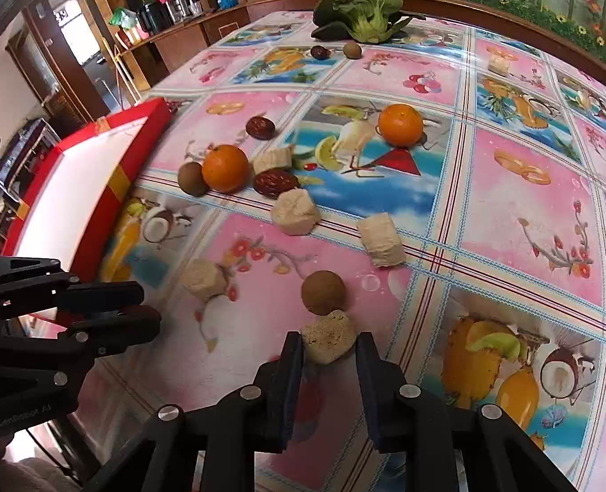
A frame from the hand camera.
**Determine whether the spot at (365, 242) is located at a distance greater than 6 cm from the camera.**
Yes.

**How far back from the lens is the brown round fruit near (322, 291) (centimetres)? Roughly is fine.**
12 cm.

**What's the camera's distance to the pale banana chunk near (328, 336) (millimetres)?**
121 mm.

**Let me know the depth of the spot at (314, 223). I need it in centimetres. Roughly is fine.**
16 cm.

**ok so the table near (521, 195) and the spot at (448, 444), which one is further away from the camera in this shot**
The table near (521, 195).

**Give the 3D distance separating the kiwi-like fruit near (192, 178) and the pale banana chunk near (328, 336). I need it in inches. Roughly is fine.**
6 in.

